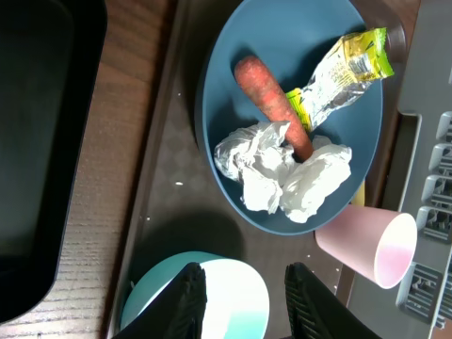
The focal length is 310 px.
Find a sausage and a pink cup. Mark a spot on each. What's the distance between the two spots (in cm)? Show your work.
Sausage: at (255, 80), depth ≈ 23.6 cm
Pink cup: at (368, 238), depth ≈ 28.4 cm
Gap in the image plane ≈ 17.1 cm
Depth gap = 28.4 - 23.6 = 4.8 cm
Total distance = √(gap in the image plane² + depth gap²) = √(17.1² + 4.8²) = 17.8 cm
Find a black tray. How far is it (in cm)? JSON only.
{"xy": [21, 46], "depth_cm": 17.1}
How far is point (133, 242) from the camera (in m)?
0.226
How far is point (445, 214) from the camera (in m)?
0.360
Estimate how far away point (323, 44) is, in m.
0.285
